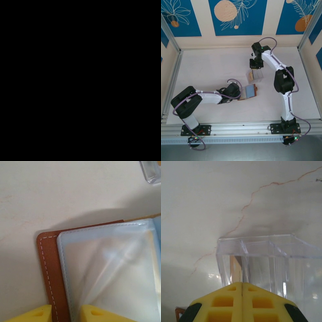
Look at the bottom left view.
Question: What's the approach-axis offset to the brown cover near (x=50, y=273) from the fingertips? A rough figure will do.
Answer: 1 cm

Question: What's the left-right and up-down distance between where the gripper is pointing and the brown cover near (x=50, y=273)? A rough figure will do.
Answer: Left by 1 cm, then up by 2 cm

